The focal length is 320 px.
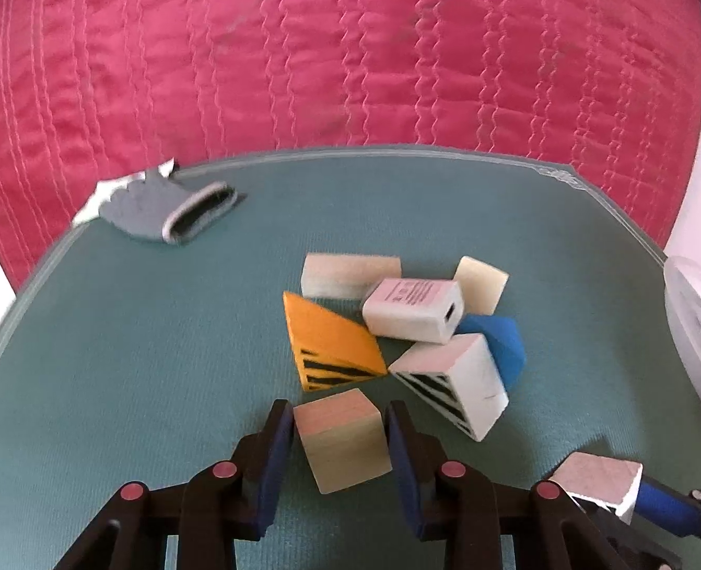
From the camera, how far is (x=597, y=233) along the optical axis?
279 mm

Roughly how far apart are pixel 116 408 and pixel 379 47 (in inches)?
18.75

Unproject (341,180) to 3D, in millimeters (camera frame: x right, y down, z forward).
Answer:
(-9, -112, 332)

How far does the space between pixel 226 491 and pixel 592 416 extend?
17.8cm

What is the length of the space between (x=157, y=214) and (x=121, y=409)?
7.65 inches

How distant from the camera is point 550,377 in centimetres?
14.9

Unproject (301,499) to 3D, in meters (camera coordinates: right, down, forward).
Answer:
(-0.020, 0.085, 0.108)

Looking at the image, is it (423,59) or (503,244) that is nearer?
(503,244)

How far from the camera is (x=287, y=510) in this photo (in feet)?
0.339

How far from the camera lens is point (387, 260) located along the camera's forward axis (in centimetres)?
19.9

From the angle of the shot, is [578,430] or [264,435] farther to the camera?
[578,430]

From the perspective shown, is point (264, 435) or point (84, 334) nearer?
point (264, 435)

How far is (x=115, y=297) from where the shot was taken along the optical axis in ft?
0.660

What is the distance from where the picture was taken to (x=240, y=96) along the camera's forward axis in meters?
0.369

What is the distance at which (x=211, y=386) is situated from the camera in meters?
0.148

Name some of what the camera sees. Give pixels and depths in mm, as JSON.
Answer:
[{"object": "green felt tabletop", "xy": [131, 375], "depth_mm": 150}, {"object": "pale tan wooden cube", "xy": [343, 446], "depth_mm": 104}]

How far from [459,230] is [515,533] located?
9.29 inches

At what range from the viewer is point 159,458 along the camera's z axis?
0.115m
